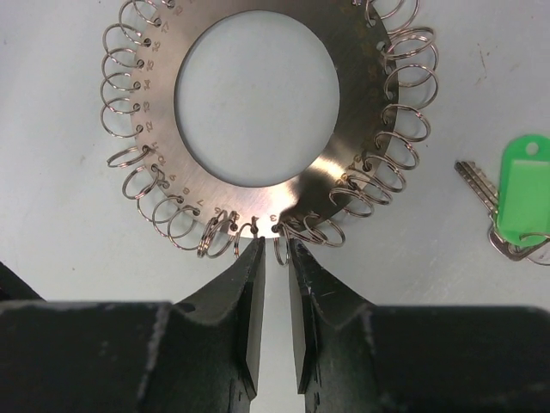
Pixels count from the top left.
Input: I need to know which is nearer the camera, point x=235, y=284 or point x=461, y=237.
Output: point x=235, y=284
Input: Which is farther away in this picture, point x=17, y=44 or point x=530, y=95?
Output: point x=17, y=44
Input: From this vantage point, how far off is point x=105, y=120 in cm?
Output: 18.9
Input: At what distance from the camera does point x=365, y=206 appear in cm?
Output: 16.5
